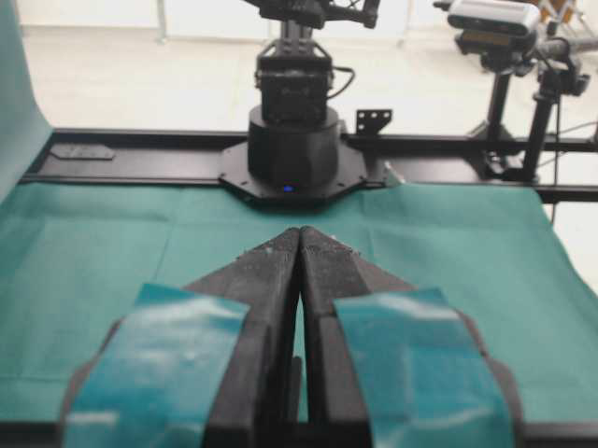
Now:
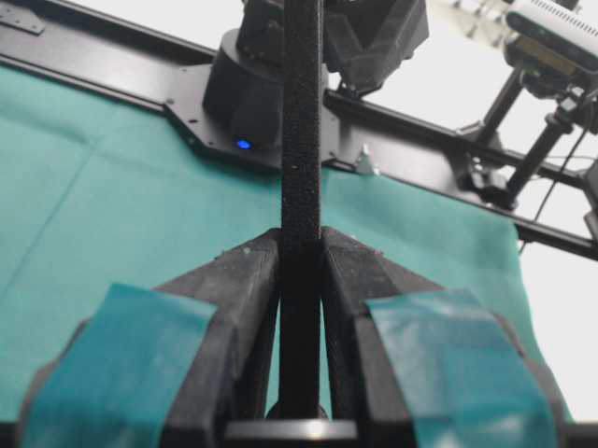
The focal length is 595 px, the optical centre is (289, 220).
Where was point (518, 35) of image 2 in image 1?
[461, 30]
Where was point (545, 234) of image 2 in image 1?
[567, 192]
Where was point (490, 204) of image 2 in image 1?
[511, 182]
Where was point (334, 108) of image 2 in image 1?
[357, 146]
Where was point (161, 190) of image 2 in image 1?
[232, 238]
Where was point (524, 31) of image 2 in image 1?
[464, 25]
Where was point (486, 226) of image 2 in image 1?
[510, 199]
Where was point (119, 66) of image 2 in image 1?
[177, 163]
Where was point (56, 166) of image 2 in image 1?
[150, 240]
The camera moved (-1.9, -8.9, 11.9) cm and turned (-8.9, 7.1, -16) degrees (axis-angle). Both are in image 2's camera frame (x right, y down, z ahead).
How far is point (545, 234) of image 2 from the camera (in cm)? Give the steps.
Same point in image 1: (567, 192)
Lens distortion: small
Corrected for the turn = (567, 192) rotated by (8.9, -7.1, 16) degrees = (494, 168)
Disparity in y = 168 - 234 = -66 px
Pixels from centre = 168 - 220 = -52 px
Depth = (focal length * move down - pixels from centre * move ahead) / disparity = (595 * (-8.9) - (-52) * 11.9) / (-66) = (-5295.5 - (-618.8)) / (-66) = -4676.7 / (-66) = 70.9 cm
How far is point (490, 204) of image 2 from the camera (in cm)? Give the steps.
Same point in image 1: (511, 182)
Lens distortion: small
Corrected for the turn = (511, 182) rotated by (8.9, -7.1, 16) degrees = (448, 144)
Disparity in y = 144 - 204 = -60 px
Pixels from centre = 144 - 220 = -76 px
Depth = (focal length * move down - pixels from centre * move ahead) / disparity = (595 * (-8.9) - (-76) * 11.9) / (-60) = (-5295.5 - (-904.4)) / (-60) = -4391.1 / (-60) = 73.2 cm
